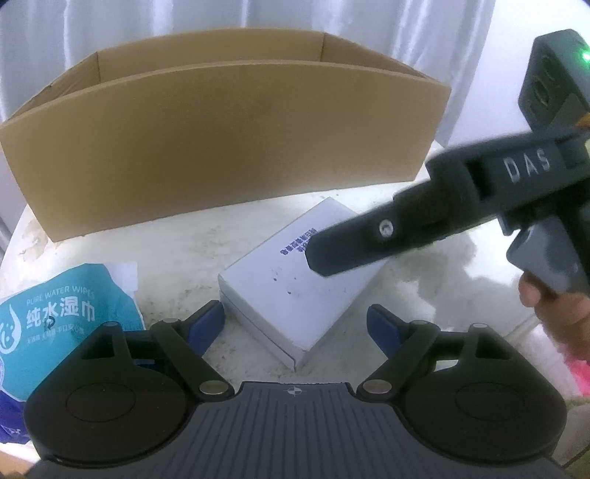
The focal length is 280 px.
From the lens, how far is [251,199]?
0.242 meters

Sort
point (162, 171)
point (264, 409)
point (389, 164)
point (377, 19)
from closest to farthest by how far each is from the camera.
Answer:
1. point (264, 409)
2. point (162, 171)
3. point (389, 164)
4. point (377, 19)

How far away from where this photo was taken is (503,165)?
0.227 feet

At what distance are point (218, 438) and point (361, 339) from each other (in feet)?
0.456

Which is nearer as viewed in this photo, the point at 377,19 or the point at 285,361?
the point at 285,361

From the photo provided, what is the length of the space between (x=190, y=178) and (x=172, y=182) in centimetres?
1.5

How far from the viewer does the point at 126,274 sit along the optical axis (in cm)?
14.6

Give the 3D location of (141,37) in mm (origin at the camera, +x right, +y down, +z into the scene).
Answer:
(-279, -363, 321)

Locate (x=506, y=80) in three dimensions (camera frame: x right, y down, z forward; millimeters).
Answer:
(715, -554, 613)

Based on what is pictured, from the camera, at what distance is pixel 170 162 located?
0.606 feet

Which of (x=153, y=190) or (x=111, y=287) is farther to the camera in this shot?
(x=153, y=190)

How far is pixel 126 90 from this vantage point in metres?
0.130

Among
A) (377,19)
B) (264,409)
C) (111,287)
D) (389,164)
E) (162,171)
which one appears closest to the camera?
(264,409)

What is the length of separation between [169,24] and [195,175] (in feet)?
1.253

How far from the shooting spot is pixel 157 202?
206mm

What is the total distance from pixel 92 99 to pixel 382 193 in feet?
0.896

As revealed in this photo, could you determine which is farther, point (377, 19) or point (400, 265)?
point (377, 19)

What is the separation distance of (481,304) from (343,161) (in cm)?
18.2

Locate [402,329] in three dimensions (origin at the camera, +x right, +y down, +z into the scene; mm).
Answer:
(43, 36, 102)

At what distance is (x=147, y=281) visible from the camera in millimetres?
179

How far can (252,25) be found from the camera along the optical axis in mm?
417

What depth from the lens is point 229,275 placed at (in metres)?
0.143

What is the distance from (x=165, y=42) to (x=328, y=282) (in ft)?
1.371
